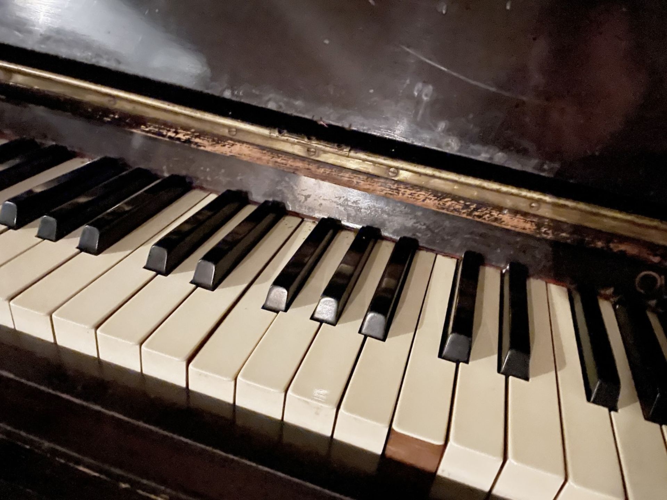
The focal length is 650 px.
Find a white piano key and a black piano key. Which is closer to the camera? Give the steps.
White piano key: at (479, 399), depth ≈ 32.3 cm
Black piano key: at (93, 203), depth ≈ 40.8 cm
Comparison: 32.3 < 40.8
Closer to the camera: white piano key
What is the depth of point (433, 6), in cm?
37.3
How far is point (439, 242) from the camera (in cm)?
42.0
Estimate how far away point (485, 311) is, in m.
0.378
